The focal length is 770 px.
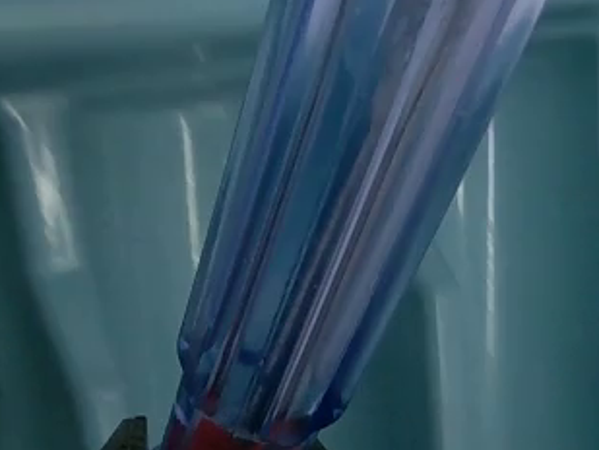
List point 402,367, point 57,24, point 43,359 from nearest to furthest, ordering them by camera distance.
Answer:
point 57,24 < point 43,359 < point 402,367

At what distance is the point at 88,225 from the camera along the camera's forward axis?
0.228 metres

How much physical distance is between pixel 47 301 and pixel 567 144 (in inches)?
9.02

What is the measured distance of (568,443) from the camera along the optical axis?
0.356m

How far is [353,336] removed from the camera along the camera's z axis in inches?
3.48

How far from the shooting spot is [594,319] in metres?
0.342

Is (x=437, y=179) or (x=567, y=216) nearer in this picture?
(x=437, y=179)

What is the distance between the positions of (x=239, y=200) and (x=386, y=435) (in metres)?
0.216

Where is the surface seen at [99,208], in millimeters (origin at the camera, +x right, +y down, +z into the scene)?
(-66, -5, 250)

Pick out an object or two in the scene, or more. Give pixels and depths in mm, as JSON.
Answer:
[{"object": "blue-handled screwdriver", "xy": [390, 136], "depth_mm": 78}]

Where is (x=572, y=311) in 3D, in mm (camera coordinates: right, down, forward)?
(119, 39, 345)

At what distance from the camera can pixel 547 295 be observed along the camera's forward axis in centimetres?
34.7

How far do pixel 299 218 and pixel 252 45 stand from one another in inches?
5.42

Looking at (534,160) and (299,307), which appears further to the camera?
(534,160)

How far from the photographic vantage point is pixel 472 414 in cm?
36.1

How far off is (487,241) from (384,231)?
0.274 m

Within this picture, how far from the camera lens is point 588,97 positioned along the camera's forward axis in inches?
12.99

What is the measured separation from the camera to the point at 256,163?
8.3cm
